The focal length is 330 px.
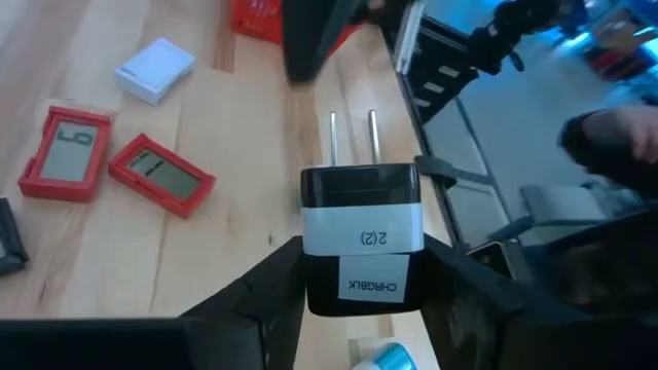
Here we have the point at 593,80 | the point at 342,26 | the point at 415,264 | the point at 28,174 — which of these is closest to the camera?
the point at 415,264

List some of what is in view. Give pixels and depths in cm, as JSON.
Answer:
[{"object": "black plug-in charger", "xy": [362, 232], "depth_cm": 8.7}, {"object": "white block", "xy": [155, 70], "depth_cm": 27.3}]

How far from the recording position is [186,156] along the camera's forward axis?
0.263 meters

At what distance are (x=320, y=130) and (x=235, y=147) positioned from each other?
97 millimetres

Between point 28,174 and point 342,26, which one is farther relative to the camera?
point 28,174

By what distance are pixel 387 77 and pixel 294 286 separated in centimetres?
43.8

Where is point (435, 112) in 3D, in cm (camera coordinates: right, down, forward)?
(22.1, -16.0, 70.4)

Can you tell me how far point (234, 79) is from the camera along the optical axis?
13.05 inches

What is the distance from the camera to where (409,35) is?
48.9 cm

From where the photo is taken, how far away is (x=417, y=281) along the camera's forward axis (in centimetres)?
8.9

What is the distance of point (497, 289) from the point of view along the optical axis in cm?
6.8

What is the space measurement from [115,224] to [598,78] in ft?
18.654

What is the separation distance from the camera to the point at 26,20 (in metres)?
0.260

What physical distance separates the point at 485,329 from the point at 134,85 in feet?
0.962

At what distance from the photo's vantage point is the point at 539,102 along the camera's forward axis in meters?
3.079

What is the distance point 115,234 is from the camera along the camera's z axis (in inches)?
8.33

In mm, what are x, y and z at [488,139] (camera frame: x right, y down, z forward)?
(1069, -331, 2243)

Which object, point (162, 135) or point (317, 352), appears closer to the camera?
point (317, 352)
